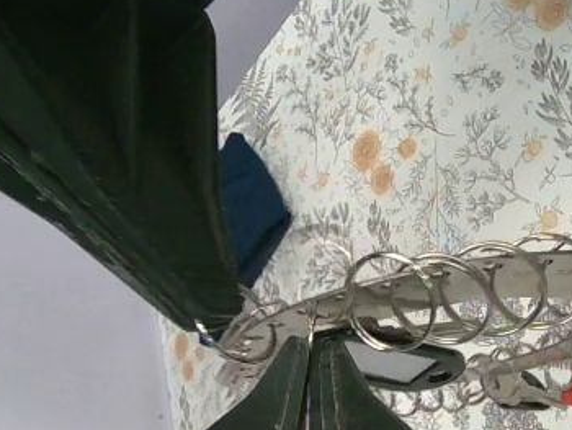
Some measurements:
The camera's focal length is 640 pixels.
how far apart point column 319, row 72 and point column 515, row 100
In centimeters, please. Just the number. 26.9
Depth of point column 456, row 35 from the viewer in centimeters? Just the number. 55.8
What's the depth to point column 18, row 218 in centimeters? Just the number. 94.0
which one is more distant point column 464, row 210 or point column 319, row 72 point column 319, row 72
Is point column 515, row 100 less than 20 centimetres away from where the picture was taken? no
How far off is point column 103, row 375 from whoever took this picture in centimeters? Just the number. 86.6
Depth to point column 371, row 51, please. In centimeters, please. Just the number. 64.8
